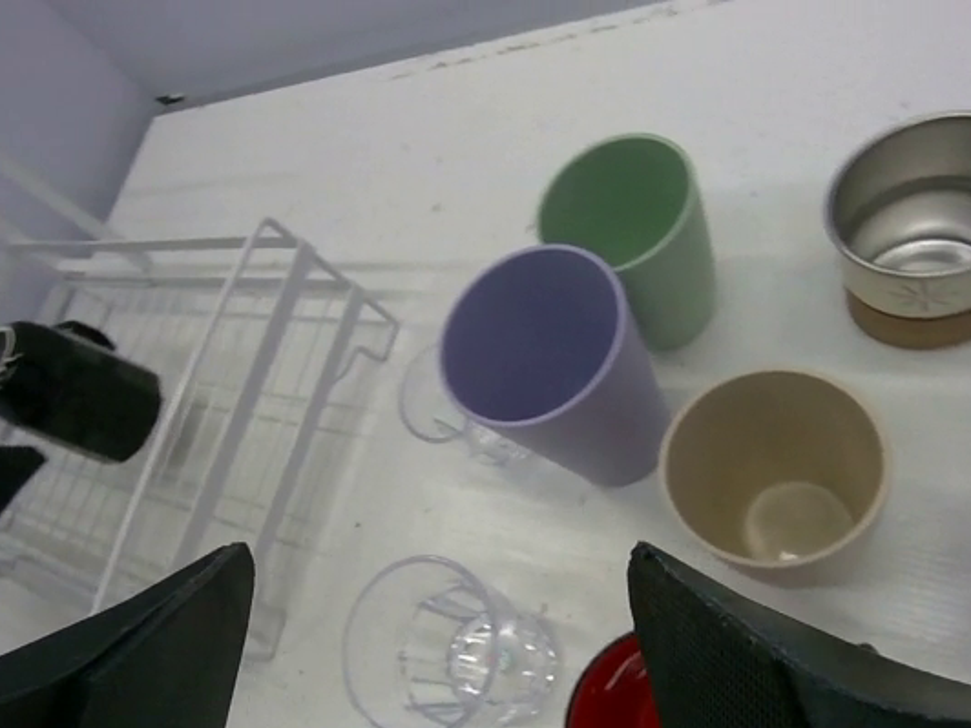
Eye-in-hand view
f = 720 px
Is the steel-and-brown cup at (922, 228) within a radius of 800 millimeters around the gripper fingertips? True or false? True
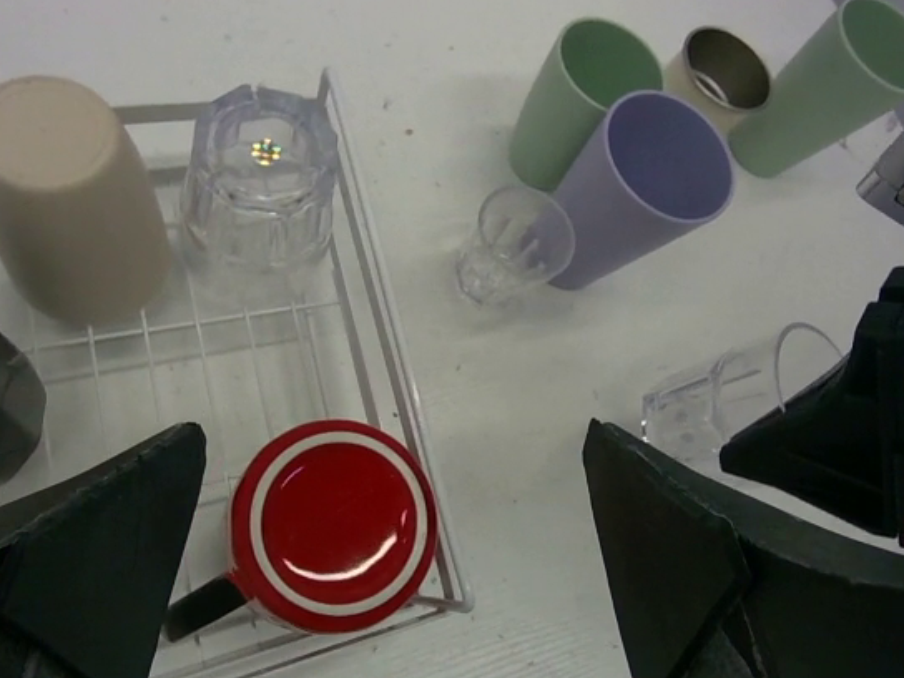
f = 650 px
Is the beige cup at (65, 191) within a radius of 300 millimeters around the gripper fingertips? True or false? True
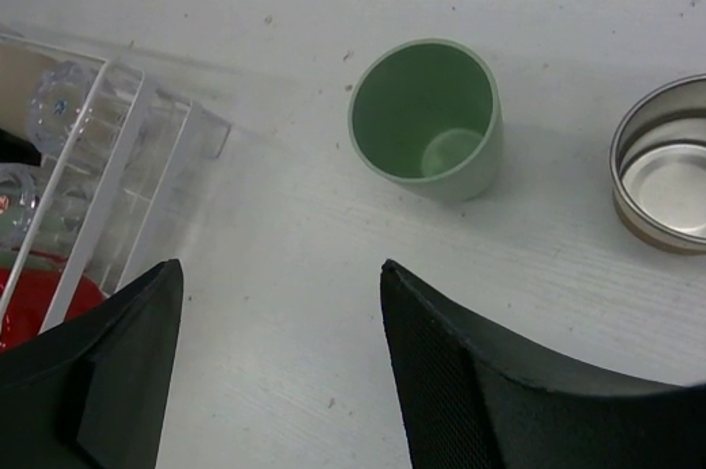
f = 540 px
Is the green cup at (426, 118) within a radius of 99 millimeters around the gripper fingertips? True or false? False
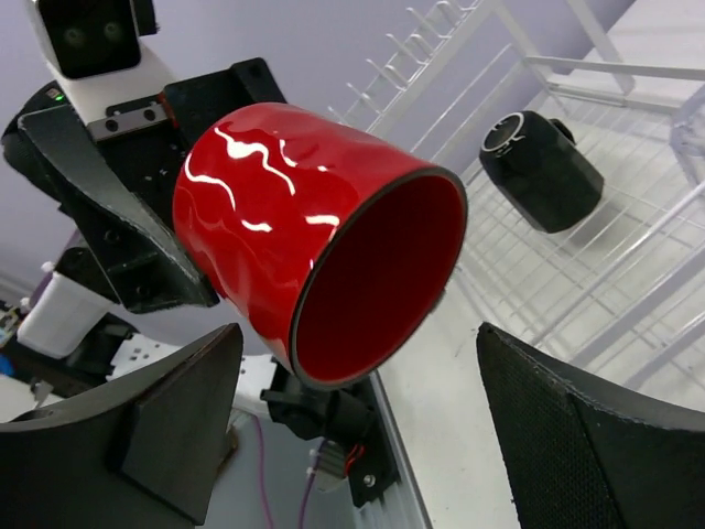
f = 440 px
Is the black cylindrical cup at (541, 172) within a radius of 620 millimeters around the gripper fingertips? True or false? True
